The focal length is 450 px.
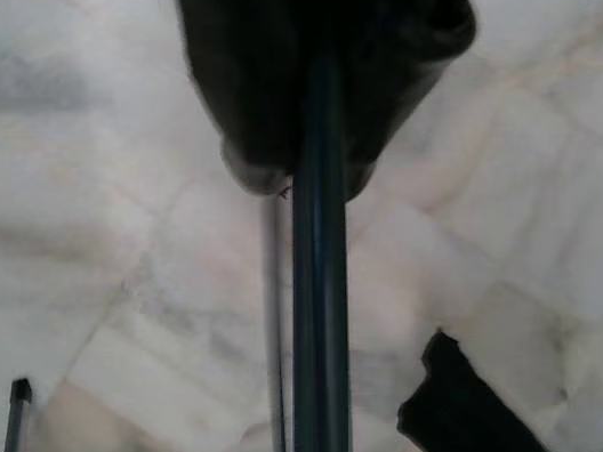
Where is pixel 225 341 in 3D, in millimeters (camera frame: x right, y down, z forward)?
(-120, 182, 711)

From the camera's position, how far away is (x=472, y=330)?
0.82 meters

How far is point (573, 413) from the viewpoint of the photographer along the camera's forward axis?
91.4 centimetres

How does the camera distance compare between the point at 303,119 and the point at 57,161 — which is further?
the point at 57,161

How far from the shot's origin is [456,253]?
781 mm

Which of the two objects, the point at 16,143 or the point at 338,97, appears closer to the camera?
the point at 338,97

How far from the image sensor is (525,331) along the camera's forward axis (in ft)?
2.76

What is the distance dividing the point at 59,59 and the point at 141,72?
3.96 inches

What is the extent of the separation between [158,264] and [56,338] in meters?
0.19

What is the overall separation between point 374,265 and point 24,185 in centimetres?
52.8

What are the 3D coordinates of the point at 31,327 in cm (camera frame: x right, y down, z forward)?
(-39.1, 14.6, 64.0)

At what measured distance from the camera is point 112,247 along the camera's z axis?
63.9 cm

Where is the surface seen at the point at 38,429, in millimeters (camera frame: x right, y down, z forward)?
(-408, 316, 683)

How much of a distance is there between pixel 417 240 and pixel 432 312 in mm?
135

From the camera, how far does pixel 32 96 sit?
1.877 ft

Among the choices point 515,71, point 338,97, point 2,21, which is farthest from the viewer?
point 515,71

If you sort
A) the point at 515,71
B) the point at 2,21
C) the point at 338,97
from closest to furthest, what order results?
the point at 338,97, the point at 2,21, the point at 515,71

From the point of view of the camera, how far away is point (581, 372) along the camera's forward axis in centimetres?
89.1

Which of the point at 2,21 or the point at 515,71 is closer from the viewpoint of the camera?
the point at 2,21

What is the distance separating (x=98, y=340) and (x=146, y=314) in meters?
0.08

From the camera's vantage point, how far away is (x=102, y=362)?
2.223 feet

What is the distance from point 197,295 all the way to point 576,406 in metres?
0.78

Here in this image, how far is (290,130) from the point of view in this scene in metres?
0.07
